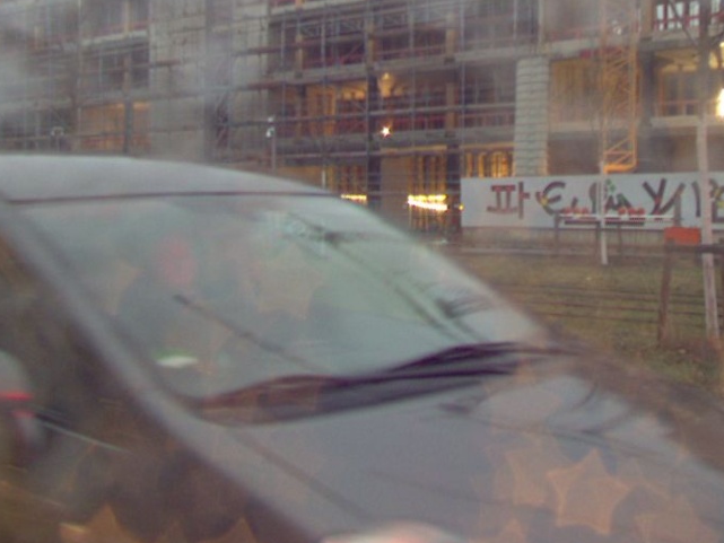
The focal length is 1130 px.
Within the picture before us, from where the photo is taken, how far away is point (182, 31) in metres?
70.1

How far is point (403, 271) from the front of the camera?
11.6 ft

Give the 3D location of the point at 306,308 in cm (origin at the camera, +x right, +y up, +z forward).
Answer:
(-20, -13, 398)

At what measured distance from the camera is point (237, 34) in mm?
66540

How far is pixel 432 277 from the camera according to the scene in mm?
3470

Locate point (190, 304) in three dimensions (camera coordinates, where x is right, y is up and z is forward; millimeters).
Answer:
(-602, -108, 3971)

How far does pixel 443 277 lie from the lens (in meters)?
3.44

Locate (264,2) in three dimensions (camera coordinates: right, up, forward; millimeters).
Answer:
(-5685, 15314, 64969)

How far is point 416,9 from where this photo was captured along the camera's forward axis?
193 feet

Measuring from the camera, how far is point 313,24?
6323 cm

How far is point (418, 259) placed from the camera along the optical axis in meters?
3.54

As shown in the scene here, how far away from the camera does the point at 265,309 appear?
4067mm
